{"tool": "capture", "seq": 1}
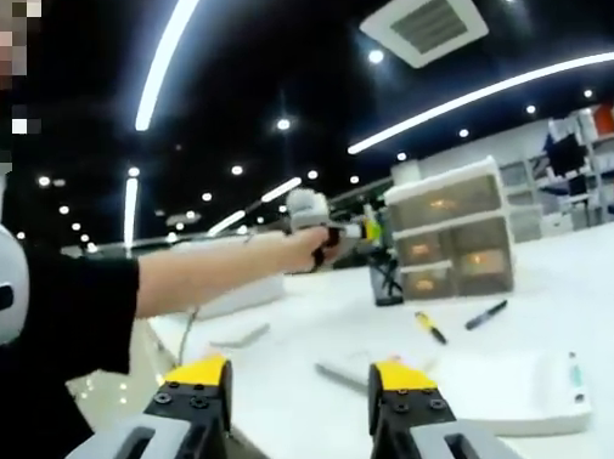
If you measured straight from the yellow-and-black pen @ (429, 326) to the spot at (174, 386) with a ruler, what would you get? 0.3 m
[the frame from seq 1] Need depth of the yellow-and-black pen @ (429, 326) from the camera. 0.3 m
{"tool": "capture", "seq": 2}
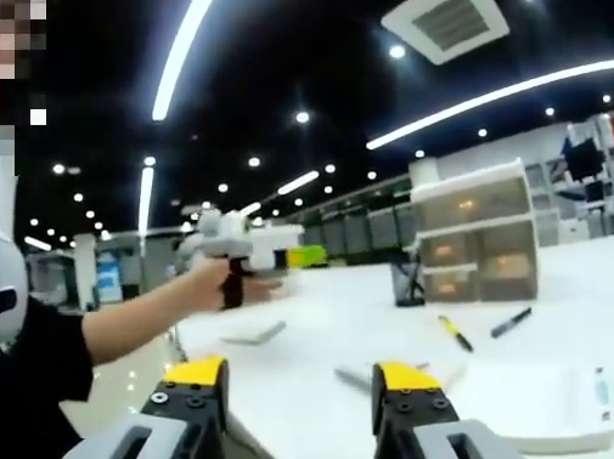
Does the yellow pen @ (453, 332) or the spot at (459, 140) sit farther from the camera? The spot at (459, 140)
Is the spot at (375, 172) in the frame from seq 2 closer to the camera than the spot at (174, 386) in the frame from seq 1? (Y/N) N
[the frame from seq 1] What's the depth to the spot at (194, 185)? 4.6 m
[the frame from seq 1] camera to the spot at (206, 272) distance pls 0.3 m
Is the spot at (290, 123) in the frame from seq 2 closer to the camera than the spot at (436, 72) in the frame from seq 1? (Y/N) N
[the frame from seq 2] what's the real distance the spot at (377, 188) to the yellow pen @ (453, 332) 5.5 m
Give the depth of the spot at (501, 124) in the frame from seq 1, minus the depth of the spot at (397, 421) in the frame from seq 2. 3.6 m
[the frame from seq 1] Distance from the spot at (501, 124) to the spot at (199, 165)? 5.7 m
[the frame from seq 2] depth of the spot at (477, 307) 0.4 m
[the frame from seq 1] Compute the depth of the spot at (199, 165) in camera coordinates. 4.0 m
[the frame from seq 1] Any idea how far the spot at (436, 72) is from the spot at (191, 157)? 3.7 m
